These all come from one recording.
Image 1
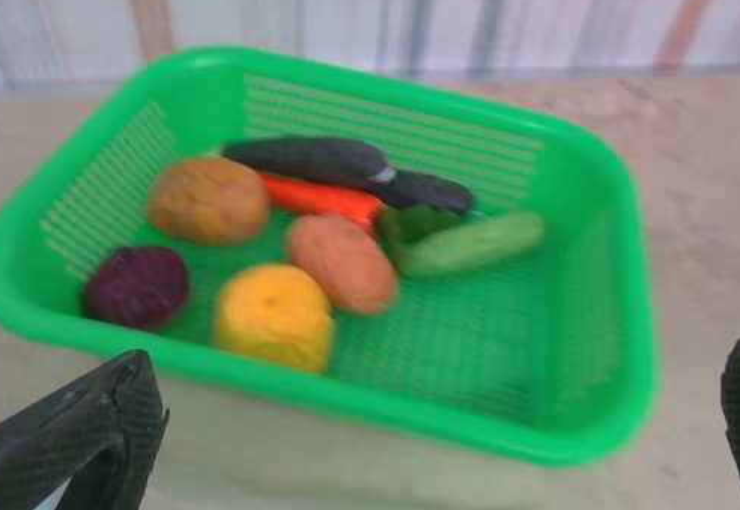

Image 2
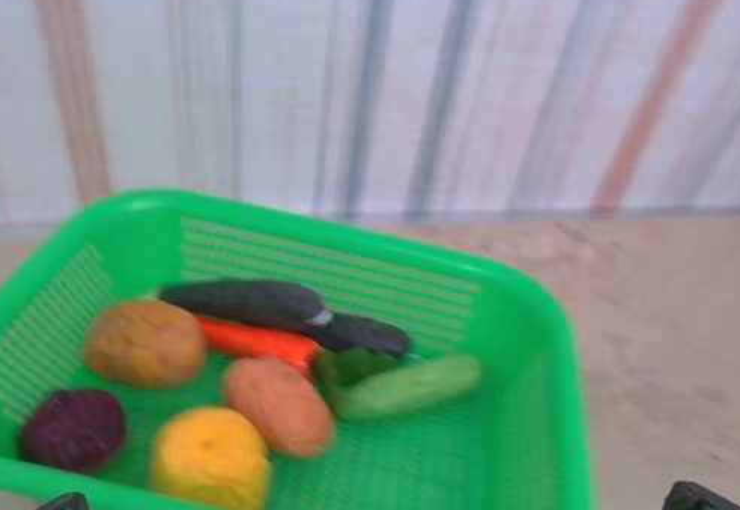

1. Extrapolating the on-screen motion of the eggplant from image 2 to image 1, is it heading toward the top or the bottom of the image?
the top
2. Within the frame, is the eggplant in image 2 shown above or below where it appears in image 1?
below
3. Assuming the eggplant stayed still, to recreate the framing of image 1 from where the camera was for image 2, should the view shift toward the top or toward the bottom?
toward the bottom
